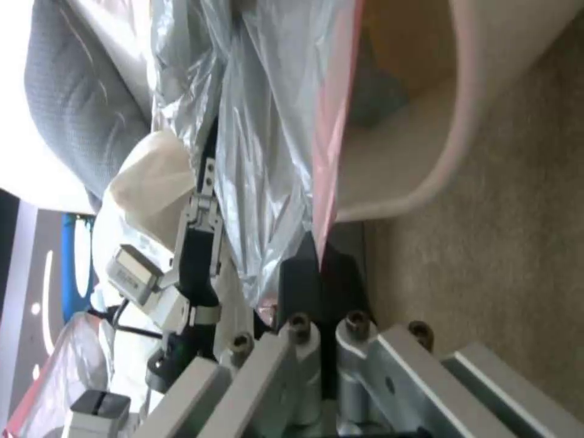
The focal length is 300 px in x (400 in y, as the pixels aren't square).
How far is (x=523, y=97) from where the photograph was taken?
0.429m

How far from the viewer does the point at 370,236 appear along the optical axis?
0.742m

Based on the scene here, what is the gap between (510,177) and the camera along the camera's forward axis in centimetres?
43.9

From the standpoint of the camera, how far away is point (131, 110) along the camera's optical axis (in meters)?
0.675

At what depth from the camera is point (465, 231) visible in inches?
19.77

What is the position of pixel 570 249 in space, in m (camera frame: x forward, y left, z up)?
(0.366, -0.351, -0.027)

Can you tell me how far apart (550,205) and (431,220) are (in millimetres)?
197

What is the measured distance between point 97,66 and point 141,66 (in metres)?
0.087

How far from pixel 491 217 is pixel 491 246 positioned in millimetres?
34

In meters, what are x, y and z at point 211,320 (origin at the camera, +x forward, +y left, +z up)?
(0.267, 0.073, -0.069)

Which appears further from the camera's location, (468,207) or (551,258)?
(468,207)

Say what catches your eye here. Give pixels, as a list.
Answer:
- cream trash can (438, 151)

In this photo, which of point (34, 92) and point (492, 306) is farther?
point (34, 92)

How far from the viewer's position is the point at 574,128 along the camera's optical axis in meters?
0.368

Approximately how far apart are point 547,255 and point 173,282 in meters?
0.464

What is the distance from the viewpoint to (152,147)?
1.507ft

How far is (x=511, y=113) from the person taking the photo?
0.443 m

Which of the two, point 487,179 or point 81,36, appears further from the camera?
point 81,36
